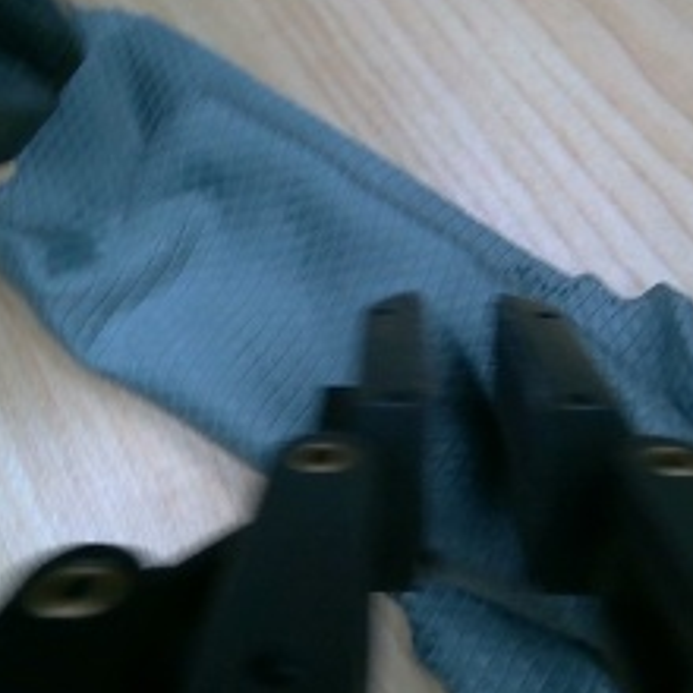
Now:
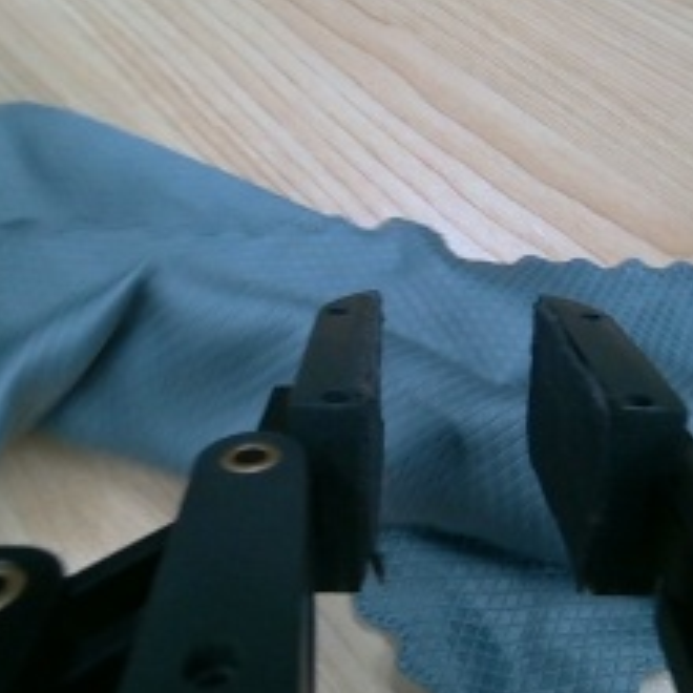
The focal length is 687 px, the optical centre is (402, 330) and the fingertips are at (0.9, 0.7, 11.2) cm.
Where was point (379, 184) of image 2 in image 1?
[574, 195]
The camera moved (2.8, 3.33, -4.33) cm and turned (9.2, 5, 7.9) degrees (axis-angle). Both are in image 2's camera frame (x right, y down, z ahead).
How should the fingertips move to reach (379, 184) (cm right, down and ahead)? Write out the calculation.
In image 1: (574, 195)
Lens distortion: small
Without the rotation = (574, 195) rotated by (-9.2, -5, -7.9) degrees = (497, 291)
Disparity in x = 497 − 379 = 118 px
Pixels from centre = 497 − 402 = 95 px
Depth = (focal length × move right − pixels from centre × move ahead) ÷ disparity = (687 × 2.8 − 95 × (-4.33)) ÷ 118 = (1923.6 − (-411.35)) ÷ 118 = 2334.95 ÷ 118 = 19.8 cm
Right of the camera = (x − centre x) × depth ÷ focal length = (379 − 402) × 19.8 ÷ 687 = -0.7 cm
Down from the camera = (y − centre y) × depth ÷ focal length = (184 − 330) × 19.8 ÷ 687 = -4.2 cm
From the fingertips = (right, down, depth) − fingertips = (-0.7, -4.2, 19.8) − (0.9, 0.7, 11.2) = (-1.6, -4.9, 8.6) cm
Between the fingers? no
